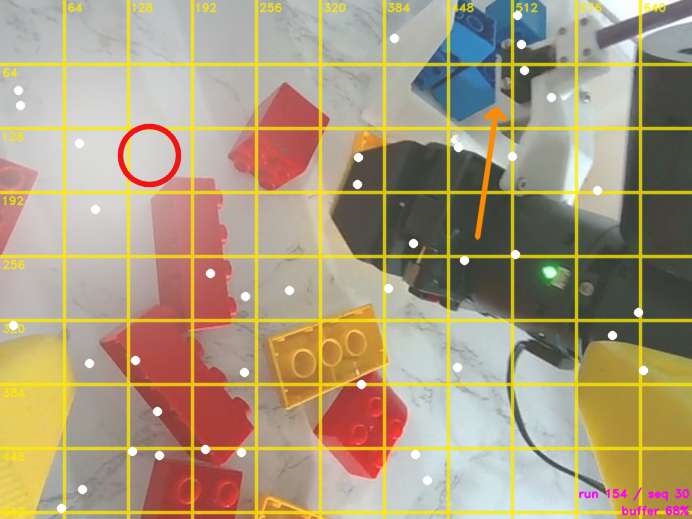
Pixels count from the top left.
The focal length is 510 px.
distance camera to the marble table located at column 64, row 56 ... 22.9 cm
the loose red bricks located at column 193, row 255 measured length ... 6.3 cm
